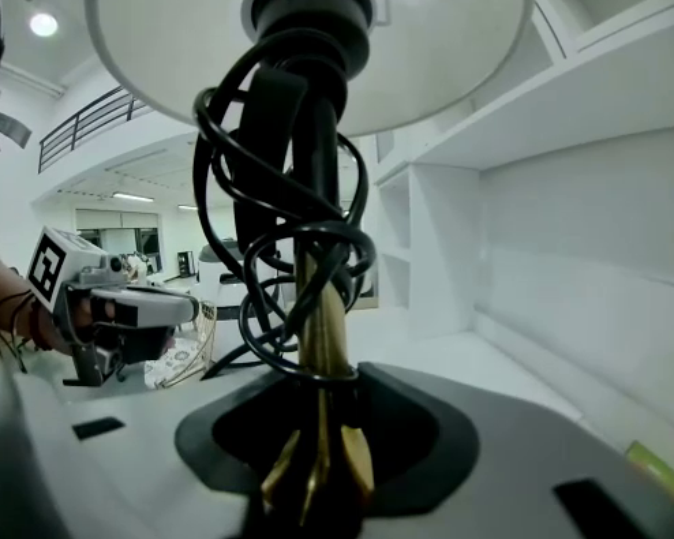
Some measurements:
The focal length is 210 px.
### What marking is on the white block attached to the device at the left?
A black-and-white square marker

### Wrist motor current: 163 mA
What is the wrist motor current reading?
The wrist motor current is 163 mA.

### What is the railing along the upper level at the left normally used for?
It is normally used to keep people from falling off the edge.

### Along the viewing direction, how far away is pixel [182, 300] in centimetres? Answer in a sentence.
Its depth is about 15.6 centimeters.

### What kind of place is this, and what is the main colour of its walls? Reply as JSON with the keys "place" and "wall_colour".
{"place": "indoor room", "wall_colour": "white"}

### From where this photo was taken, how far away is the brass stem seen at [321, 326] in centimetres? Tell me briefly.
8.3 centimeters.

